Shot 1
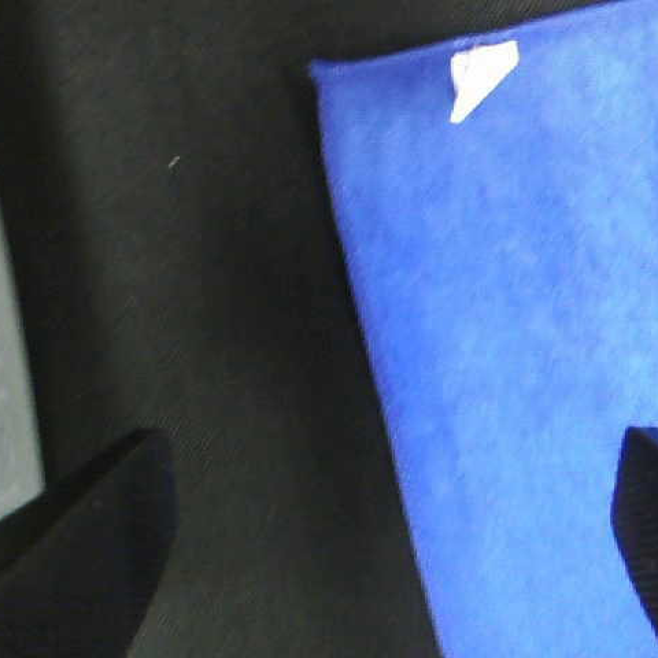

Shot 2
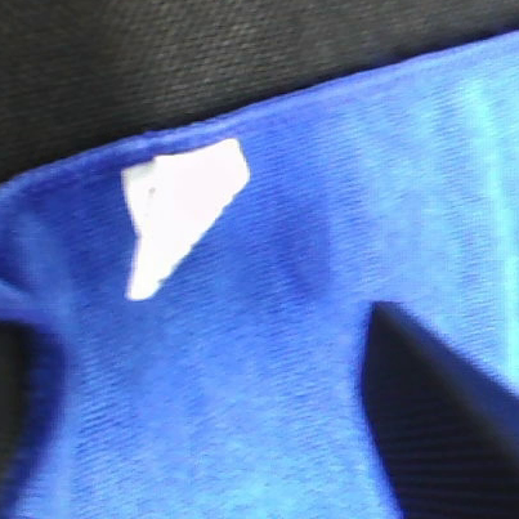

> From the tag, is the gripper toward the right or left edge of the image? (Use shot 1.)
Left.
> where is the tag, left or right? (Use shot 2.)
Left.
